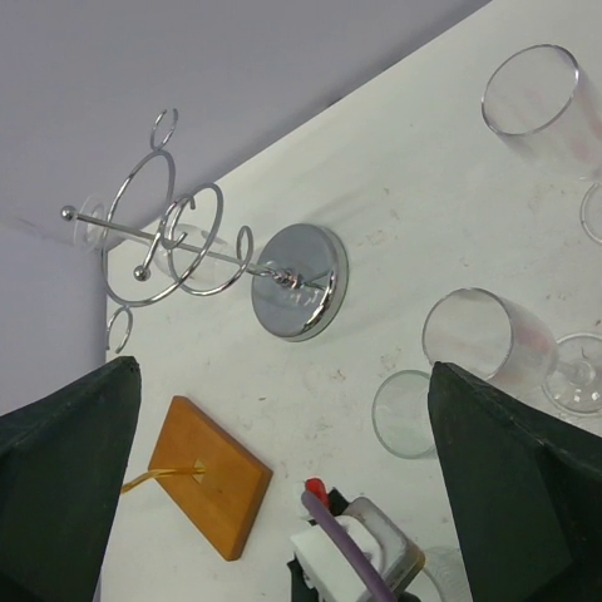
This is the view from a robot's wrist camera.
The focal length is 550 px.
Is the gripper more to the left than the goblet at pixel x=542, y=112 is? (Y/N)
Y.

How far forward, along the gripper's axis, is the goblet at pixel x=542, y=112 from the tips of the jaws? Reply in plain English.
Looks like 0.203 meters.

